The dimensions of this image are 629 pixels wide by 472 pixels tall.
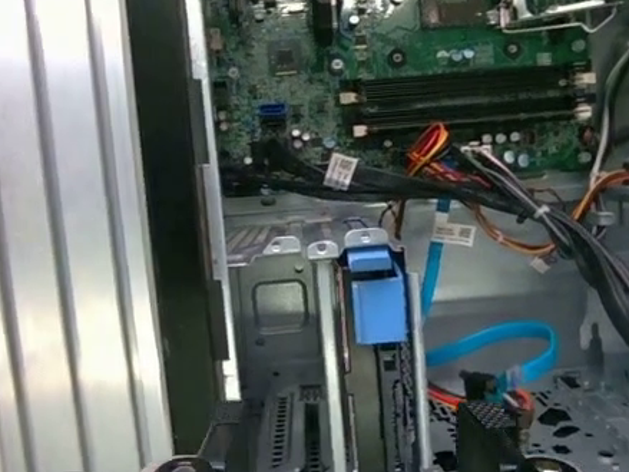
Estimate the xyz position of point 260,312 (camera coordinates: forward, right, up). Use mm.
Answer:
(389, -37, -51)

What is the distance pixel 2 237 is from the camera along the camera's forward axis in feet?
1.260

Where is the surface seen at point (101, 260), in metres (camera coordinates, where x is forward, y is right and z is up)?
(0.387, -0.144, -0.016)

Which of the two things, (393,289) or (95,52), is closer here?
(393,289)

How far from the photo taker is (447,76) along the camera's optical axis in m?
0.353

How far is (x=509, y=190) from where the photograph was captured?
12.25 inches

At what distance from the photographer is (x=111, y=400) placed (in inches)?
15.74

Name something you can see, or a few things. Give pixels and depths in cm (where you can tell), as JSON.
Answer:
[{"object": "disk", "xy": [377, 388], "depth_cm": 24.5}, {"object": "bundled black wires", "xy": [579, 256]}, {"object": "blue cable", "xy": [520, 330]}]

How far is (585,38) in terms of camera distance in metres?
0.357

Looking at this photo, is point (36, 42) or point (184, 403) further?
point (36, 42)

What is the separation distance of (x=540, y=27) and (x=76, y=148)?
0.310 m

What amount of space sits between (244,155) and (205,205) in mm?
150

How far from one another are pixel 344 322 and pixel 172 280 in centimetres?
7.2

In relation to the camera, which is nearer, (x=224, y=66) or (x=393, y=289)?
(x=393, y=289)

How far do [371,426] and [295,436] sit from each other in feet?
0.296

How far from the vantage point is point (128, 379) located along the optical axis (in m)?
0.398

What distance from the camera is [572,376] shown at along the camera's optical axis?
0.400 metres

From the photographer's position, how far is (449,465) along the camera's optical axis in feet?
1.006
